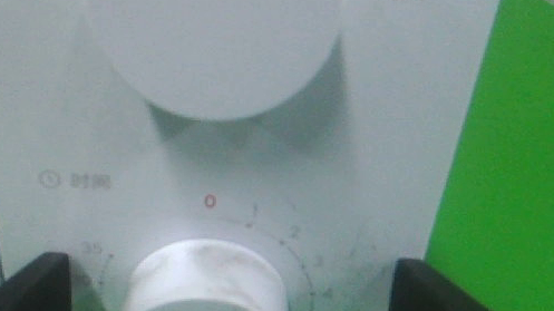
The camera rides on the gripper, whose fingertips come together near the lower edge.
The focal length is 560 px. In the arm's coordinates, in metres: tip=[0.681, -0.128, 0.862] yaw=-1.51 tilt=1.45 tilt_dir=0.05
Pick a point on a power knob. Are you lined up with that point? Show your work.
Power knob: pixel (214, 0)
Where the gripper would land if lowered straight down: (236, 294)
Offset right in the picture ≈ -0.008 m
Offset up in the picture ≈ -0.015 m, ignoring height (the point only appears above the landing spot because of the viewpoint)
Picture right, in the arm's axes = (cos(yaw), sin(yaw)) = (cos(-1.51), sin(-1.51)) = (0.061, -0.998)
Picture up, in the arm's axes = (-sin(yaw), cos(yaw)) = (0.998, 0.061)
Move = offset right * picture right + offset up * picture up = -0.008 * (0.061, -0.998) + (-0.015) * (0.998, 0.061) = (-0.015, 0.007) m
New position = tip + move = (0.681, -0.128) + (-0.015, 0.007) = (0.666, -0.121) m
Length of the move = sqrt((-0.015)^2 + 0.007^2) = 0.017 m
Lined up (within 0.02 m)? 0.017 < 0.02, so yes
